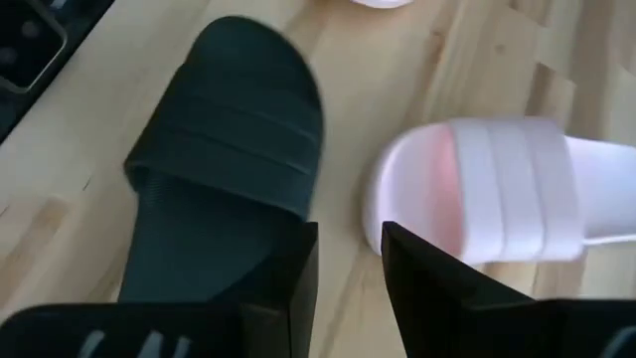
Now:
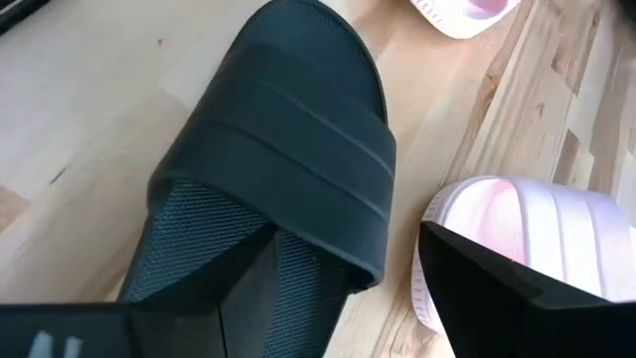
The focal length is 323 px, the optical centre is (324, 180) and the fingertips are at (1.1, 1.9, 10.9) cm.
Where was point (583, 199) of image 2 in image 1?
[522, 128]
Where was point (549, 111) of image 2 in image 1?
[510, 51]
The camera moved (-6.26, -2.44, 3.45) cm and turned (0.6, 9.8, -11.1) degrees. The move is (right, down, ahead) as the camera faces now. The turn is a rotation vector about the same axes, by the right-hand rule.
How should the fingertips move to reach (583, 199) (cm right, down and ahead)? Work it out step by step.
Match in image 1: (522, 128)
Lens distortion: small
Corrected for the turn = (522, 128) rotated by (-0.6, -9.8, 11.1) degrees = (458, 166)
Parallax in x = 458 - 583 = -125 px
Pixels from centre = 458 - 324 = 134 px
Depth = (focal length · move right - pixels from centre · move ahead) / parallax = (323 · (-6.26) - 134 · 3.45) / (-125) = (-2021.98 - 462.3) / (-125) = -2484.28 / (-125) = 19.9 cm
Right of the camera ≈ 16.2 cm
Down from the camera ≈ 1.2 cm
From the fingertips = (right, down, depth) - fingertips = (16.2, 1.2, 19.9) - (1.1, 1.9, 10.9) = (15.1, -0.7, 9.0) cm
Between the fingers? no
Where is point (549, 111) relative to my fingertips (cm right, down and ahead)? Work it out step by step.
Match in image 1: (510, 51)
Lens distortion: small
Corrected for the turn = (510, 51) rotated by (-0.6, -9.8, 11.1) degrees = (461, 95)
Parallax in x = 461 - 549 = -88 px
Pixels from centre = 461 - 324 = 137 px
Depth = (focal length · move right - pixels from centre · move ahead) / parallax = (323 · (-6.26) - 137 · 3.45) / (-88) = (-2021.98 - 472.65) / (-88) = -2494.63 / (-88) = 28.3 cm
Right of the camera ≈ 19.9 cm
Down from the camera ≈ -6.1 cm
From the fingertips = (right, down, depth) - fingertips = (19.9, -6.1, 28.3) - (1.1, 1.9, 10.9) = (18.8, -8.0, 17.4) cm
Between the fingers? no
